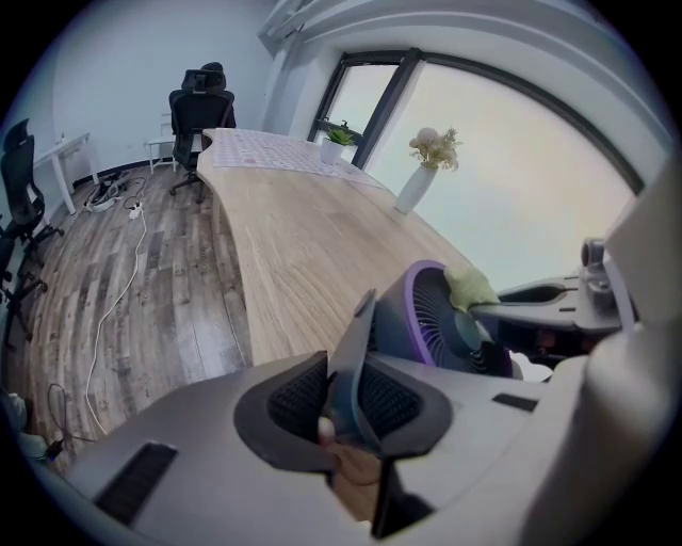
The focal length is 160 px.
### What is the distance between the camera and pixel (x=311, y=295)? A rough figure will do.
7 inches

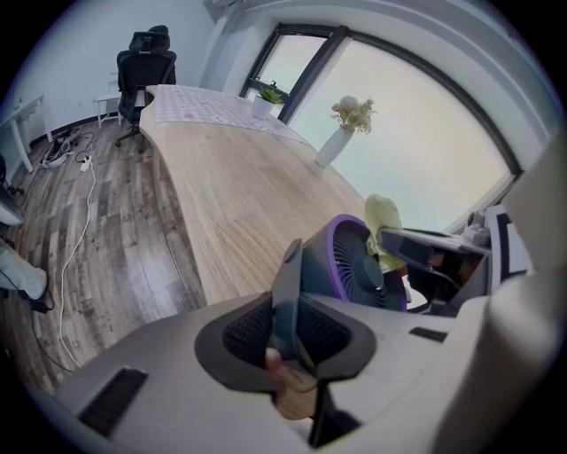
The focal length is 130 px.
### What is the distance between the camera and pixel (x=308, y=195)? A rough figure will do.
13 inches

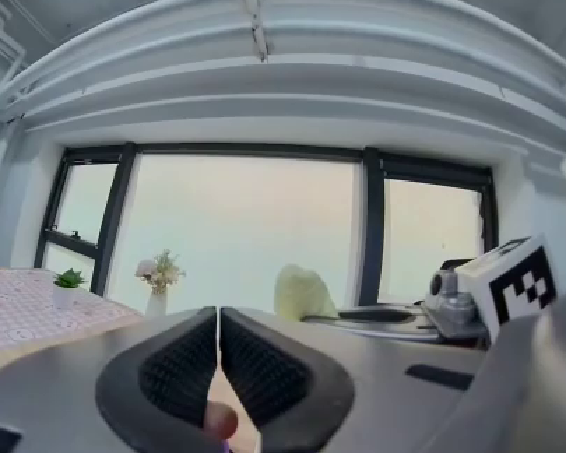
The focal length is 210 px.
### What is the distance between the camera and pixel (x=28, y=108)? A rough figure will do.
33 inches

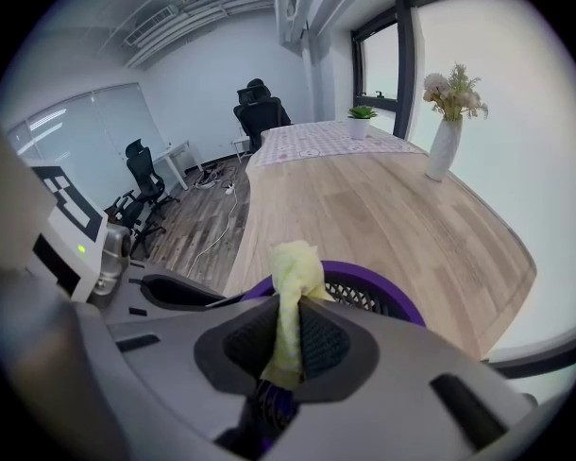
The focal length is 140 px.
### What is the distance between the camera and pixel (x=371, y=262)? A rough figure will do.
8 inches

